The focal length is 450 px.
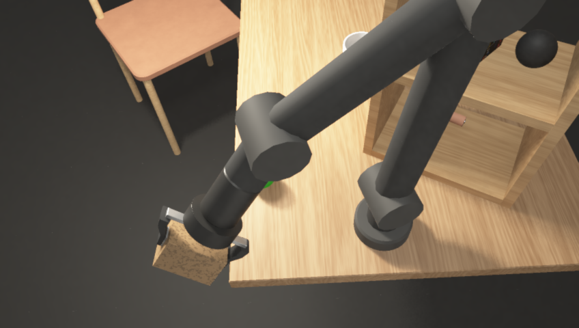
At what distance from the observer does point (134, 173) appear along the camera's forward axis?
6.093 feet

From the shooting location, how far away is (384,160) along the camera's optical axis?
0.647 metres

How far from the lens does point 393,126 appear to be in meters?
0.912

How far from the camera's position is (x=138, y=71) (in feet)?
5.031

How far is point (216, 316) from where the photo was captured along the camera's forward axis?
1.510 m

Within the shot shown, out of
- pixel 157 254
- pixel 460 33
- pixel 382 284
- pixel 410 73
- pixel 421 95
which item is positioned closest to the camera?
pixel 460 33

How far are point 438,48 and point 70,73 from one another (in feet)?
7.130

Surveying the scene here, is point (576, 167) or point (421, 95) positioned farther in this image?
point (576, 167)

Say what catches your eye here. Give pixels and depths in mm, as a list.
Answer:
- box (189, 256): 631 mm
- ball (536, 48): 656 mm

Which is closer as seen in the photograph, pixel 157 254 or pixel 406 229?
pixel 157 254

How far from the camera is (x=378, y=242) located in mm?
755

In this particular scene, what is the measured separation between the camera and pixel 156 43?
1.611 m

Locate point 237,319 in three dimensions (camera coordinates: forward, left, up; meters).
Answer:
(1.500, 0.171, -0.516)

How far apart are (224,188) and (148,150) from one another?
144.2 cm

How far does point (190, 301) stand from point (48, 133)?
1053mm

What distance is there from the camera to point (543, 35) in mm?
656

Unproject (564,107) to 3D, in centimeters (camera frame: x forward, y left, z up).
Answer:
(61.3, -37.3, 7.6)

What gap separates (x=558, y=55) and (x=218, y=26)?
1.204m
